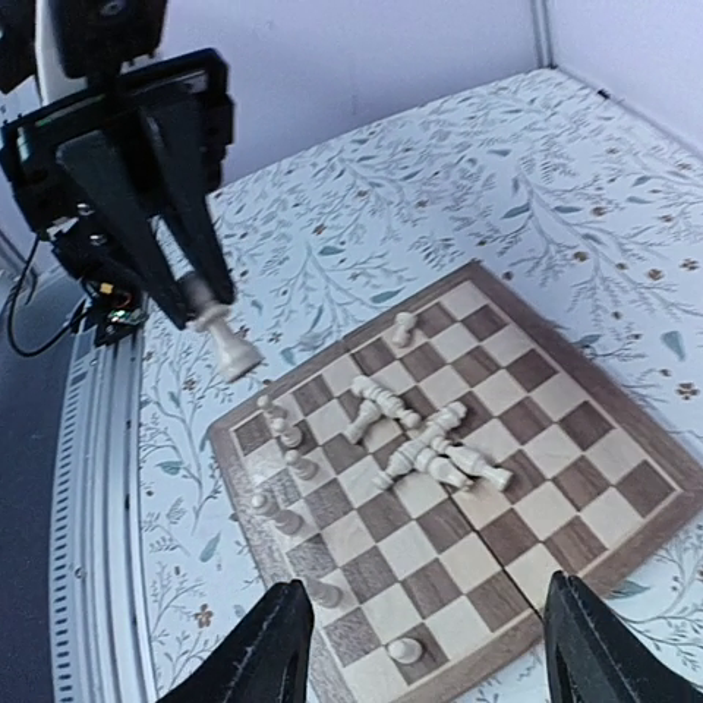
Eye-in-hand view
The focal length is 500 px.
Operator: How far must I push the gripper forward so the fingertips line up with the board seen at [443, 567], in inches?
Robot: 5.6
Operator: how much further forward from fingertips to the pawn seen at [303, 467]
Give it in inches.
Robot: 8.7
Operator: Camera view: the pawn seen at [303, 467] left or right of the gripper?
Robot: left
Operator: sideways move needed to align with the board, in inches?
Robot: 0.6 right
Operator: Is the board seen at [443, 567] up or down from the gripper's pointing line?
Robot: down
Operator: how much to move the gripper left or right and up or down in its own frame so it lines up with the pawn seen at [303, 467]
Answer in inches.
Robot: 3.3 left / 5.6 down
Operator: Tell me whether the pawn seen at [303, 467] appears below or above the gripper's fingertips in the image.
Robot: above
